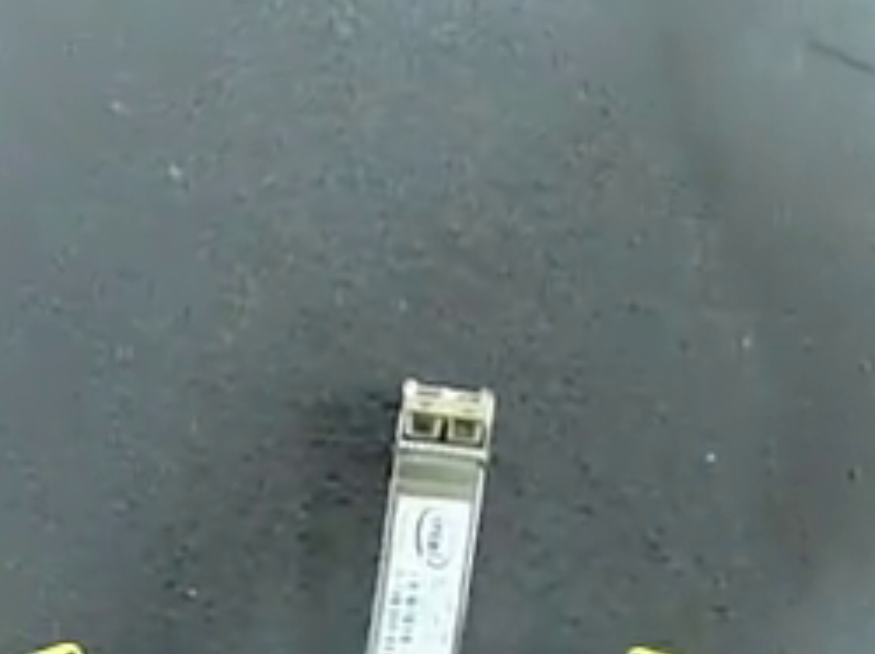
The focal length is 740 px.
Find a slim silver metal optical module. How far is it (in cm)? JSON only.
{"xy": [442, 435], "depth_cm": 10.9}
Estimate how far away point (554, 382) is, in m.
0.12
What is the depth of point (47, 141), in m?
0.13
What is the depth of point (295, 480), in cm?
11.7
